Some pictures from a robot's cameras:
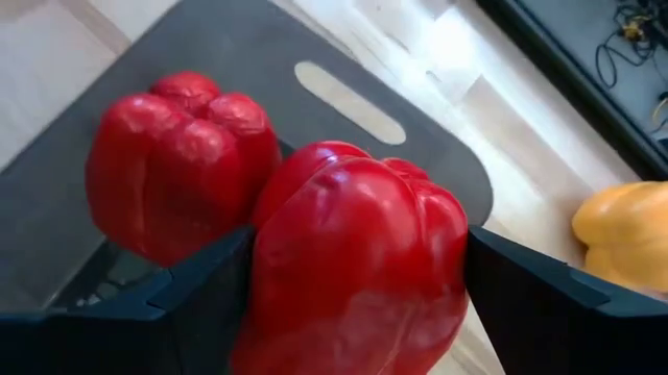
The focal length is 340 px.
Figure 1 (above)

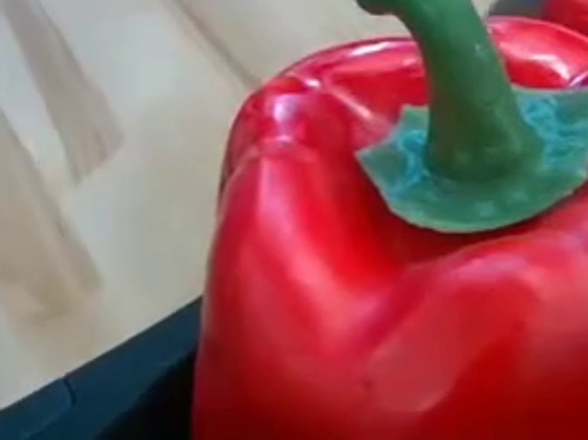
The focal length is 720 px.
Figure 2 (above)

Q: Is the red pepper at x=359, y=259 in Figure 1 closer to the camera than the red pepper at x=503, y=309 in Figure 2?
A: no
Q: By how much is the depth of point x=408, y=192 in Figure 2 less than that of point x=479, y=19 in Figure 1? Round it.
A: 8 inches
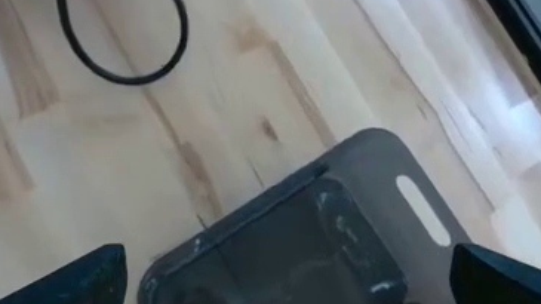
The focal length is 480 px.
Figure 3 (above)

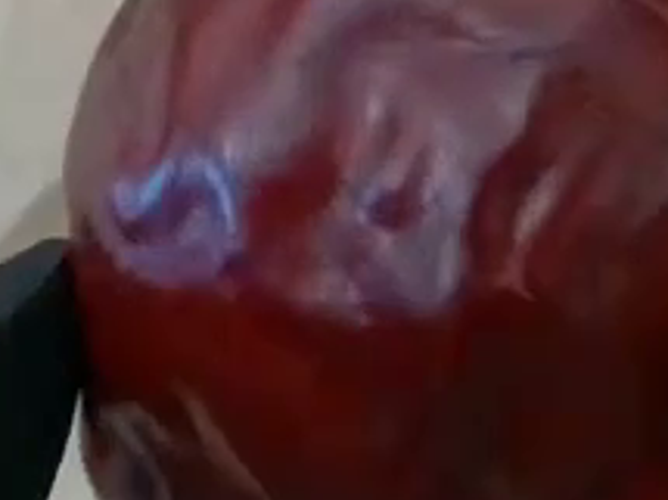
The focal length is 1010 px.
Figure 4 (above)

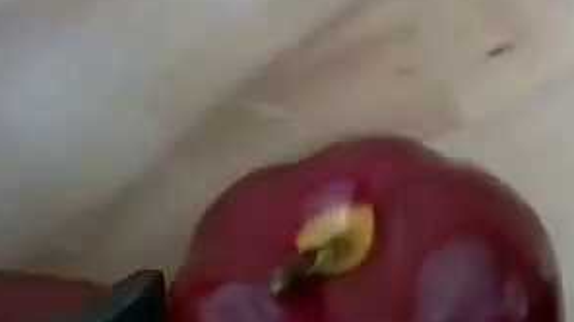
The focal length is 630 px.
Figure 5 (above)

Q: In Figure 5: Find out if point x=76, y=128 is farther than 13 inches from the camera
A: no
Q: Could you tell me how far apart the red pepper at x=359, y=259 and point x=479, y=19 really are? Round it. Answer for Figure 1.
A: around 11 inches
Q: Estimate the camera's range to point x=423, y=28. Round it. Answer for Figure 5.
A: around 5 inches
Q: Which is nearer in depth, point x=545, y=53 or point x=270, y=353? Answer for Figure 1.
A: point x=270, y=353
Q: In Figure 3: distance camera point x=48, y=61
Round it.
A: around 14 inches
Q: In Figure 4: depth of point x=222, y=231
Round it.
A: around 3 inches
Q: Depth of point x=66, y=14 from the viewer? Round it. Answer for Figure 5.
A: around 5 inches
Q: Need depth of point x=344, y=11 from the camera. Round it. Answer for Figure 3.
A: around 18 inches
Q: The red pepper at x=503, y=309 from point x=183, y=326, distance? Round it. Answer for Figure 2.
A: around 2 inches
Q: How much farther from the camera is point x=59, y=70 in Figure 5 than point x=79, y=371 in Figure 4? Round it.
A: 1 inch
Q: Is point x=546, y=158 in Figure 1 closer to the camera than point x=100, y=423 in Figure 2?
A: no
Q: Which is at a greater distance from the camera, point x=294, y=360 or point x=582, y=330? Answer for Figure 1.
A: point x=294, y=360
